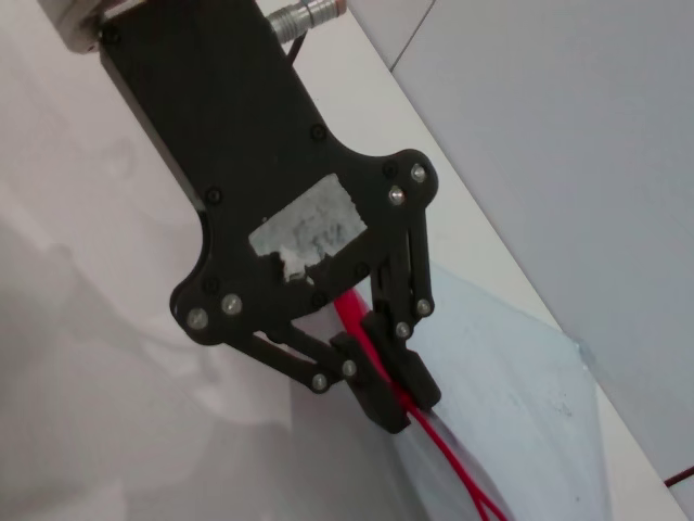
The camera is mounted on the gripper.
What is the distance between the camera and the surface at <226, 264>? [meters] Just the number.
0.17
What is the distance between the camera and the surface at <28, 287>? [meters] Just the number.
0.29
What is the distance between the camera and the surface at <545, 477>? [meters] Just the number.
0.37
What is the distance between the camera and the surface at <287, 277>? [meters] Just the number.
0.18
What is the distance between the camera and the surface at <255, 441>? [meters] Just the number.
0.30
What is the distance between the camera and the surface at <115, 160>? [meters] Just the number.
0.36
